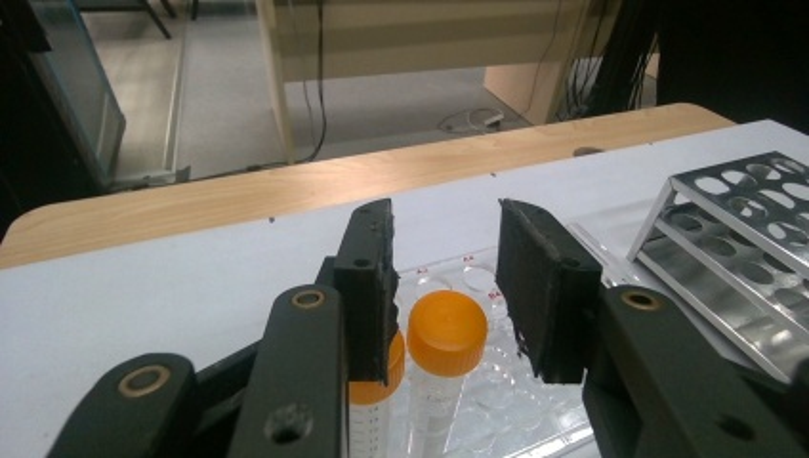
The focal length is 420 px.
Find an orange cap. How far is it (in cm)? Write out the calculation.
Position in the image: (447, 327)
Edge pixels: (448, 291), (448, 376)
Size in the image = 376 - 291 = 85 px
Physical size: about 2.2 cm
Depth = focal length * physical size / size in the image = 420 * 2.2 / 85 = 10.9 cm
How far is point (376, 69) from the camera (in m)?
1.472
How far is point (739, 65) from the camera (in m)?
1.082
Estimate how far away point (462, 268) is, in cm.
28.7
